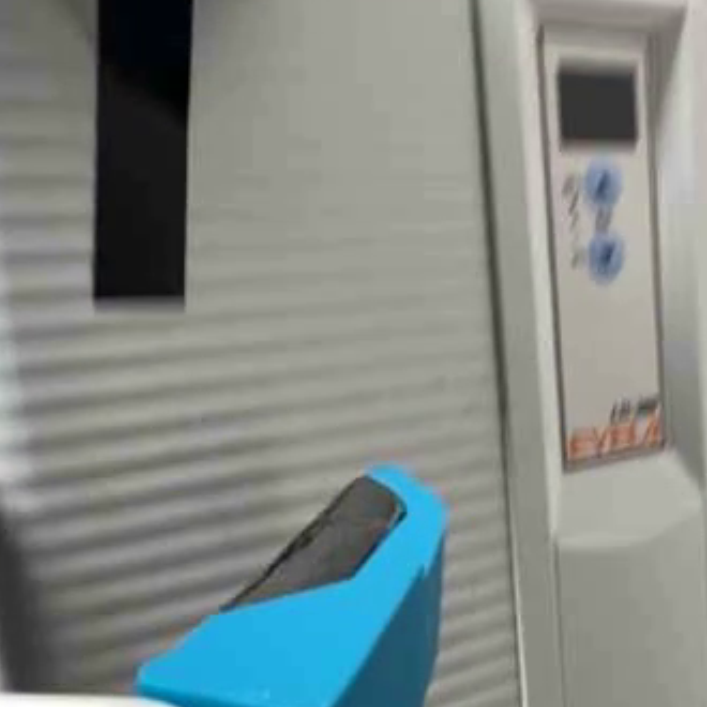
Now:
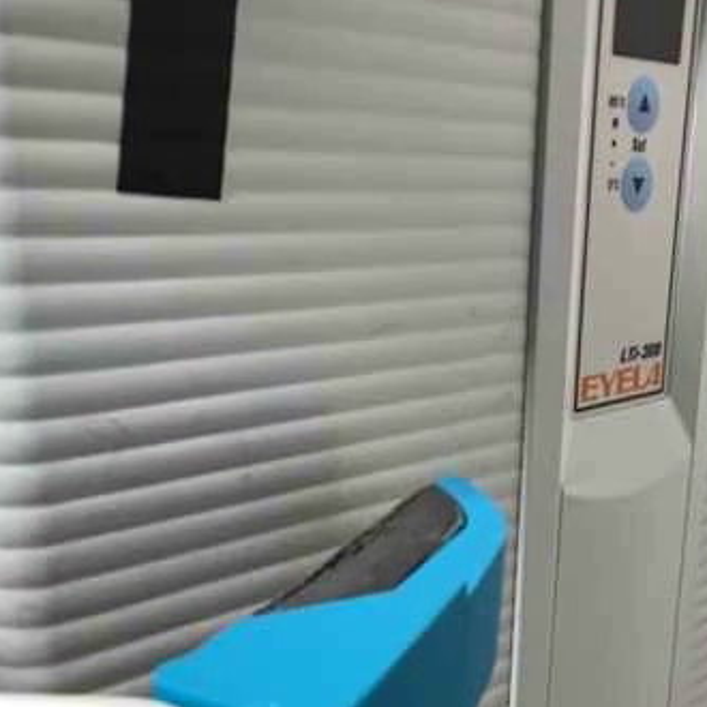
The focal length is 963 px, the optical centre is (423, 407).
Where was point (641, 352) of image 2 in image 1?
[635, 409]
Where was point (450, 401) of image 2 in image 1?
[426, 463]
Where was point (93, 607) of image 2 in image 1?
[95, 647]
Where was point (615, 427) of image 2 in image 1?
[613, 480]
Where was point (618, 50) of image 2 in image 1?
[567, 142]
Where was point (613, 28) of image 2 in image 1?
[559, 124]
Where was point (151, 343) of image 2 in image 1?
[132, 422]
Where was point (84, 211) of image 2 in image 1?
[66, 318]
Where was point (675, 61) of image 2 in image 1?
[633, 145]
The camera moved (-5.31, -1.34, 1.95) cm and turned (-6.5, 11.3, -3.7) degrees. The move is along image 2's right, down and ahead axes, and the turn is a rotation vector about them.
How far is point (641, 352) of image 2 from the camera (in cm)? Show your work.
Same point in image 1: (635, 409)
Lens distortion: small
With the camera's turn undone = (635, 409) rotated by (6.5, -11.3, 3.7) degrees = (445, 308)
Disparity in x = 445 - 641 = -196 px
Pixels from centre = 445 - 423 = 22 px
Depth = (focal length · move right - pixels from centre · move ahead) / disparity = (963 · (-5.31) - 22 · 1.95) / (-196) = (-5113.53 - 42.9) / (-196) = -5156.43 / (-196) = 26.3 cm
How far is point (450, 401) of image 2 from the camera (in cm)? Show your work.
Same point in image 1: (426, 463)
Lens distortion: small
With the camera's turn undone = (426, 463) rotated by (6.5, -11.3, 3.7) degrees = (233, 347)
Disparity in x = 233 - 450 = -217 px
Pixels from centre = 233 - 423 = -190 px
Depth = (focal length · move right - pixels from centre · move ahead) / disparity = (963 · (-5.31) - (-190) · 1.95) / (-217) = (-5113.53 - (-370.5)) / (-217) = -4743.03 / (-217) = 21.9 cm
